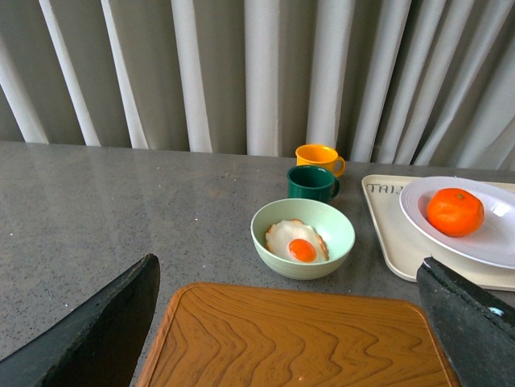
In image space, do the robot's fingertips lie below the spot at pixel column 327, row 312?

no

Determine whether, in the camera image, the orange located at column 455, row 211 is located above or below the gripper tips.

above

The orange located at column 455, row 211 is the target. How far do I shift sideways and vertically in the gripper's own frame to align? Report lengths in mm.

right: 274 millimetres, down: 174 millimetres

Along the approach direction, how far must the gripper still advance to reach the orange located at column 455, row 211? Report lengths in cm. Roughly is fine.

about 31 centimetres

